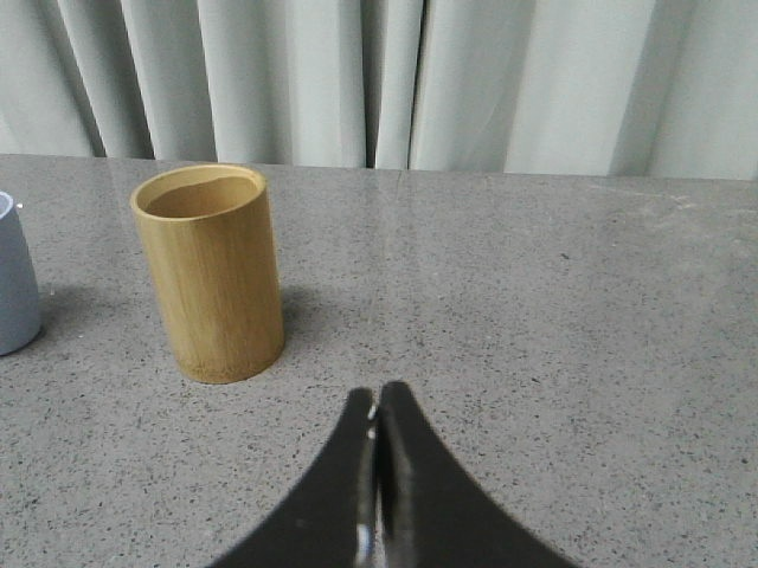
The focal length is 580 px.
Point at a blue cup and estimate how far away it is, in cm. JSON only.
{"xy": [19, 295], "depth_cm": 41.3}
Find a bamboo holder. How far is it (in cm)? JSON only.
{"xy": [232, 263], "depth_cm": 35.3}
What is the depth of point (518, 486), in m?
0.328
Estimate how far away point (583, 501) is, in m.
0.321
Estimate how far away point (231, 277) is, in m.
0.357
